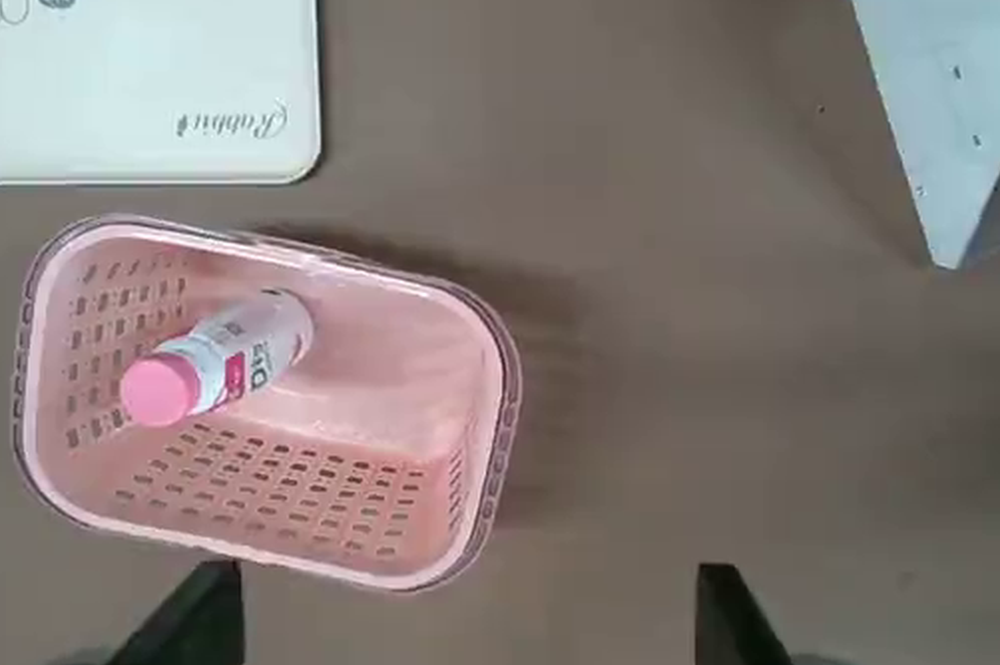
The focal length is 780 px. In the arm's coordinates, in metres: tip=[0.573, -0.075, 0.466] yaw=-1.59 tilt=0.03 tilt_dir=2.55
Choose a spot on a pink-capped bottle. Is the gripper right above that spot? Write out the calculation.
Pink-capped bottle: at (226, 357)
Spot straight below the gripper: (523, 299)
Offset right in the picture ≈ -0.175 m
Offset up in the picture ≈ -0.014 m
Picture right, in the arm's axes = (cos(yaw), sin(yaw)) = (cos(-1.59), sin(-1.59)) = (-0.019, -1.000)
Picture up, in the arm's axes = (-sin(yaw), cos(yaw)) = (1.000, -0.019)
Move = offset right * picture right + offset up * picture up = -0.175 * (-0.019, -1.000) + (-0.014) * (1.000, -0.019) = (-0.011, 0.175) m
New position = tip + move = (0.573, -0.075) + (-0.011, 0.175) = (0.562, 0.100) m
Distance to move = sqrt((-0.011)^2 + 0.175^2) = 0.175 m
Lined up (within 0.02 m)? 0.175 >= 0.02, so no
